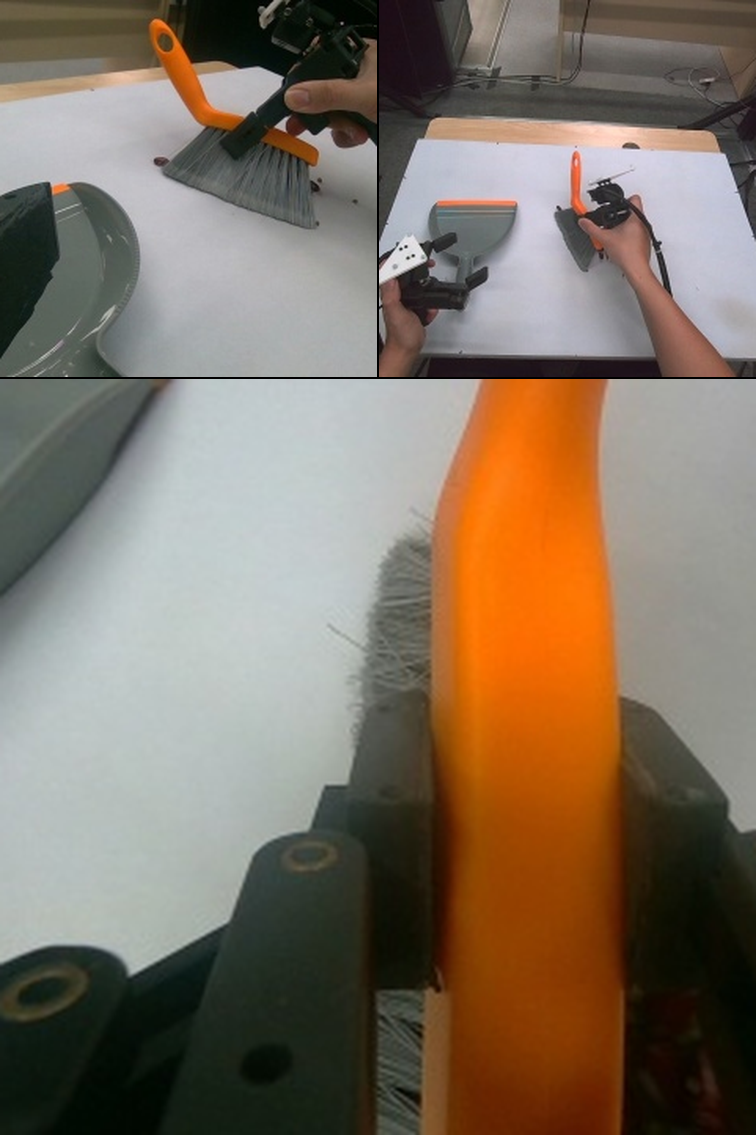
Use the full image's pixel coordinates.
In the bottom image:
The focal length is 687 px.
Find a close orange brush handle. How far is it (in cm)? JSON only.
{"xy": [527, 770], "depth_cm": 7.7}
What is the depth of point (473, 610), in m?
0.07
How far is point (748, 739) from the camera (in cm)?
12.6
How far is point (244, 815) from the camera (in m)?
0.15
